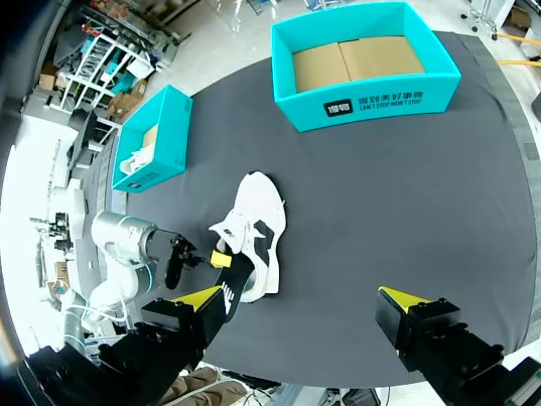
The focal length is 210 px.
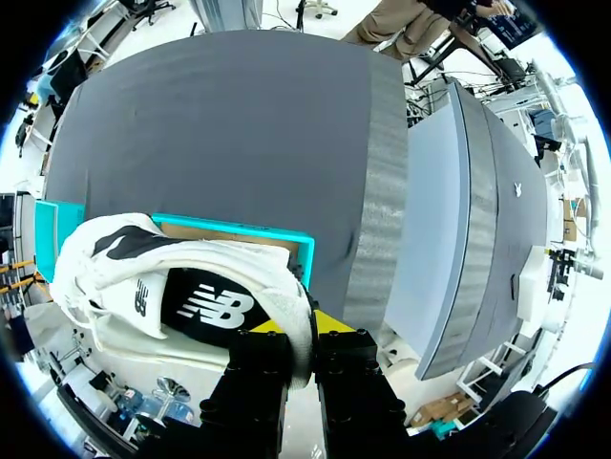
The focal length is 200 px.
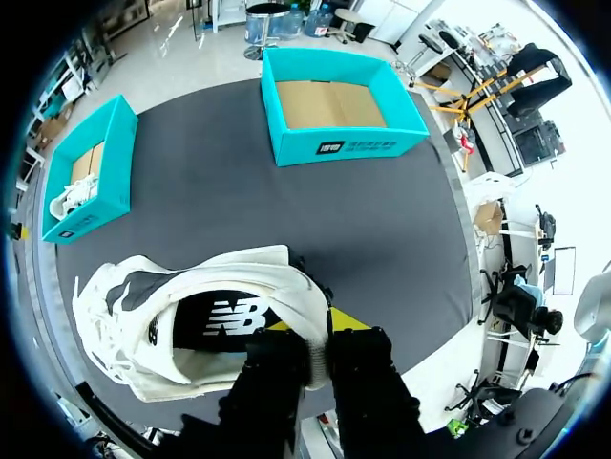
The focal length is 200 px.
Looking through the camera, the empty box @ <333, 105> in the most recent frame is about 49.6 centimeters away.
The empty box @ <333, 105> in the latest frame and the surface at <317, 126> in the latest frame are 10.3 centimeters apart.
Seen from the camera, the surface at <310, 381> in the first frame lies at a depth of 39.8 centimeters.
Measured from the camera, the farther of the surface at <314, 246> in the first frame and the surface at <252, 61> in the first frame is the surface at <252, 61> in the first frame.
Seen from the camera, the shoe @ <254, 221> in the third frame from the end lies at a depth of 43.8 centimeters.
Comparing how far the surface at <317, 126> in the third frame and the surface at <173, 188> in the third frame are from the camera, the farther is the surface at <317, 126> in the third frame.
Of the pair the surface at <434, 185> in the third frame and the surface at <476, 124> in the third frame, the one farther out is the surface at <476, 124> in the third frame.
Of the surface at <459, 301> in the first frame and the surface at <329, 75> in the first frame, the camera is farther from the surface at <329, 75> in the first frame.
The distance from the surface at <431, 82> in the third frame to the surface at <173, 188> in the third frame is 329.2 centimeters.
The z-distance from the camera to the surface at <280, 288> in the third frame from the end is 46.8 centimeters.
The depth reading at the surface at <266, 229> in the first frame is 44.7 centimeters.
